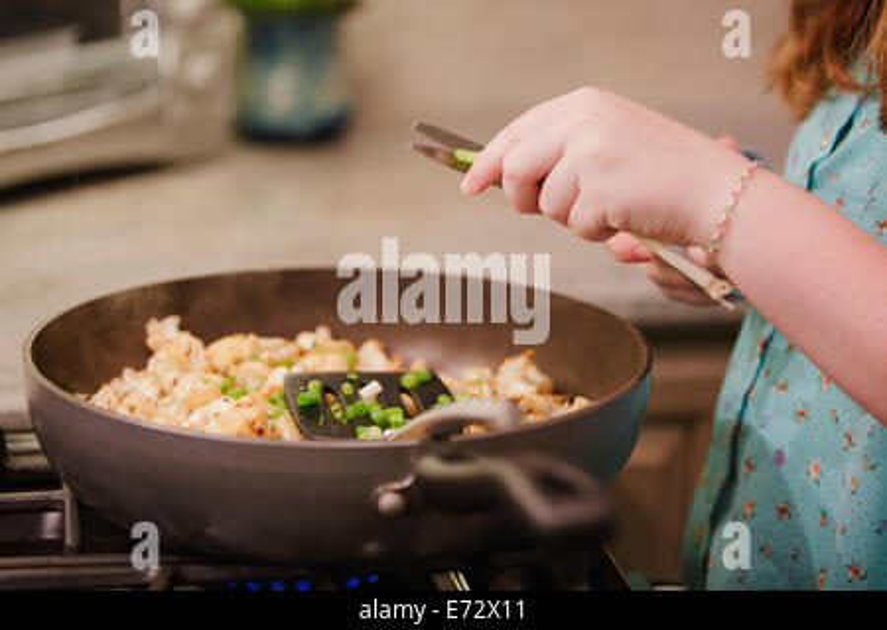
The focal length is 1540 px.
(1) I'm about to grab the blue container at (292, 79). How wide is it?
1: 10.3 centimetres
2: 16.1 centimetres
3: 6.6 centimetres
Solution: 1
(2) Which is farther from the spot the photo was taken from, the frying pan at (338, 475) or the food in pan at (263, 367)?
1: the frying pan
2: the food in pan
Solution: 2
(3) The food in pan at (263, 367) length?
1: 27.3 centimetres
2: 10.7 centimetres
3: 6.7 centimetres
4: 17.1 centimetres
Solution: 1
